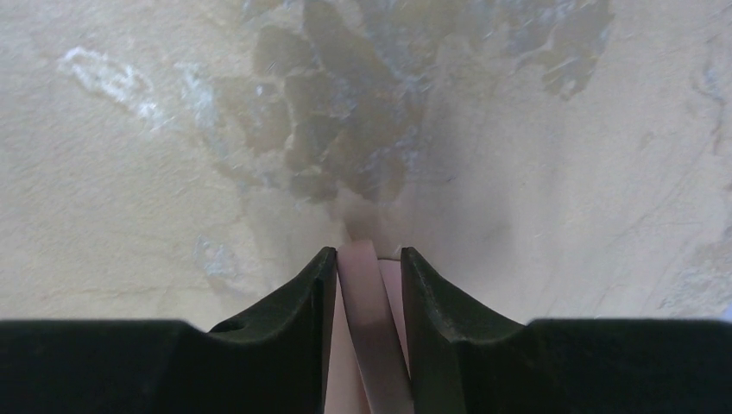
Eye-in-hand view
the point at (223, 235) range from camera (centimetres) = 15.2
farther of the point at (634, 145) and the point at (663, 225) = point at (663, 225)
camera range to the point at (261, 276) (centimetres) = 17.4
the point at (530, 366) depth from viewpoint (centimetres) = 3.8
foreground pick, the point at (64, 141) vs the point at (636, 213) = point at (64, 141)
Distance (the point at (663, 225), the point at (636, 213)) (centimetres) = 3.2
